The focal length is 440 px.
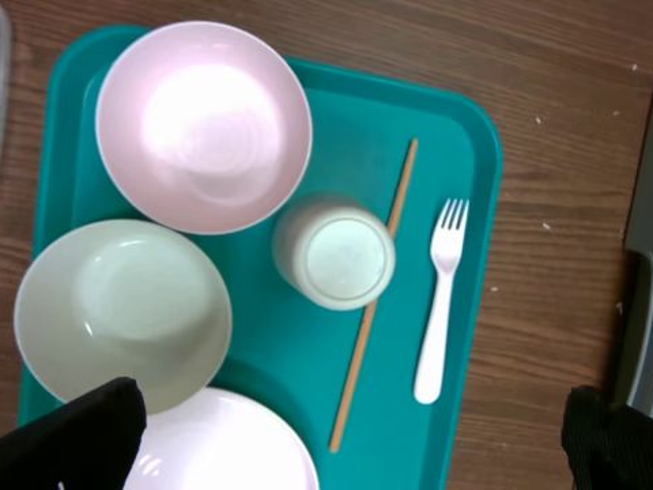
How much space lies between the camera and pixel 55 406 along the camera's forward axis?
1.018 feet

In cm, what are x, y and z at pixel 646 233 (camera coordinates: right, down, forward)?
(25.6, -0.9, 33.5)

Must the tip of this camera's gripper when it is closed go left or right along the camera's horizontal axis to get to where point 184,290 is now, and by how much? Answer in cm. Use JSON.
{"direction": "left", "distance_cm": 9.8}

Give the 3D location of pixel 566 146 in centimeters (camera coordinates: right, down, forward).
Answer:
(19.2, -7.9, 33.9)

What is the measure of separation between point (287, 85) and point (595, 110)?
24.9cm

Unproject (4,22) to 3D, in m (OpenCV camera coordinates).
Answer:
(-0.195, -0.135, 0.280)

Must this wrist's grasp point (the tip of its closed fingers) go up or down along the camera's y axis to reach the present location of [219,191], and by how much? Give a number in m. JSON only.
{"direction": "up", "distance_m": 0.070}

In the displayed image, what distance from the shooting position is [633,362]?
1.110 ft

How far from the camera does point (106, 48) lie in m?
0.286

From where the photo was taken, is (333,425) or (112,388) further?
(333,425)

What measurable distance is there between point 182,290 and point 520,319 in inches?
10.27

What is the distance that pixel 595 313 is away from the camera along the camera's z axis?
360mm

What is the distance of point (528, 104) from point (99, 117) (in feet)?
0.966

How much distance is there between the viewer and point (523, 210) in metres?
0.341

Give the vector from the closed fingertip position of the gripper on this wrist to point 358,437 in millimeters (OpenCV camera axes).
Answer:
(20, 116, 248)

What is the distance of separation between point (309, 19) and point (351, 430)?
303 millimetres

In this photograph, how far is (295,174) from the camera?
27.3 centimetres

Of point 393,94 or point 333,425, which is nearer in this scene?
point 393,94

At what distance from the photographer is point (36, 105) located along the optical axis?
0.957 ft

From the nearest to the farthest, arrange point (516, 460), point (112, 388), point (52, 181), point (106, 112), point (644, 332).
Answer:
point (112, 388), point (106, 112), point (52, 181), point (644, 332), point (516, 460)

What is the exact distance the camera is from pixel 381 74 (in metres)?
0.315

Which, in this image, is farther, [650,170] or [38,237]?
[650,170]

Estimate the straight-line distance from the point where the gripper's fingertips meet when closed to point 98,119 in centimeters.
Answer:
22.4

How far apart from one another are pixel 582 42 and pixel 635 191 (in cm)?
12.8

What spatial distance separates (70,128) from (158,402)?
180mm

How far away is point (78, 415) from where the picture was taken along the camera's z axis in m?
0.077

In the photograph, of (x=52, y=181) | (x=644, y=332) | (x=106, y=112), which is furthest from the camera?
(x=644, y=332)
